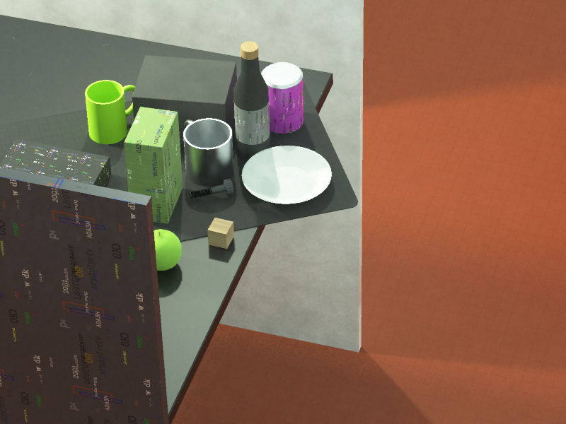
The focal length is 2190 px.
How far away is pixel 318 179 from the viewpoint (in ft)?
12.418

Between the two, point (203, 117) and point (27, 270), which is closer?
point (27, 270)

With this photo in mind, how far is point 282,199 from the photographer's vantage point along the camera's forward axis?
375.0cm

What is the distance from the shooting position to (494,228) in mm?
4994

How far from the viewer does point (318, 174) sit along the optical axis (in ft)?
12.442

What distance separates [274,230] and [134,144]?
3.179 feet

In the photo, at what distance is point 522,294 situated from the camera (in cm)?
483.0

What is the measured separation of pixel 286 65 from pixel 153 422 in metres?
0.808

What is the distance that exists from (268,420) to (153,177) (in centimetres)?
104.8

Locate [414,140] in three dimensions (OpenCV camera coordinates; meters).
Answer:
(0.315, -0.171, 5.236)

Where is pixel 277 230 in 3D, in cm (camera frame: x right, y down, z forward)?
(-1.1, 3.7, 454.2)

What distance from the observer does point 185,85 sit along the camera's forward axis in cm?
384.5

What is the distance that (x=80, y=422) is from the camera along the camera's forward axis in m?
3.392

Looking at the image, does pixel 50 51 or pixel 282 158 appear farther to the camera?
pixel 50 51

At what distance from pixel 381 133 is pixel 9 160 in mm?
1633

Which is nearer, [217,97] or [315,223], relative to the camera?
[217,97]

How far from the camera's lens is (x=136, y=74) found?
13.234ft
